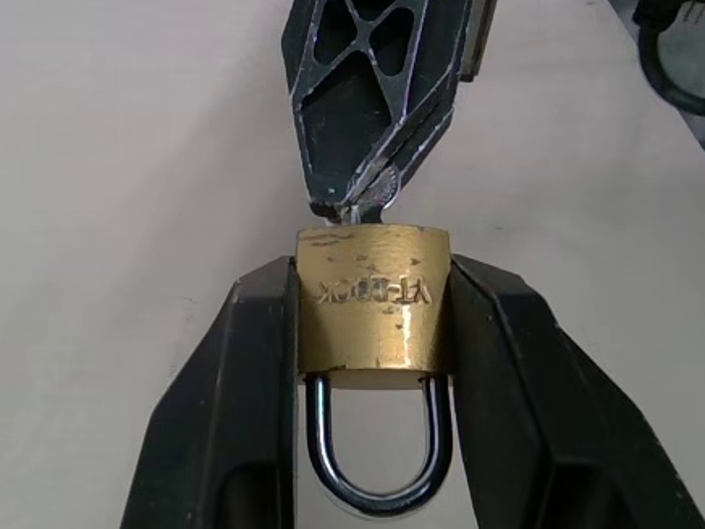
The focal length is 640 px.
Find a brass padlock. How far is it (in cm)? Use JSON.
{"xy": [371, 280], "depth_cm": 8.9}
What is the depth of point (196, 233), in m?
0.218
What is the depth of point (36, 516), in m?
0.163
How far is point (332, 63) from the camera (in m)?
0.095
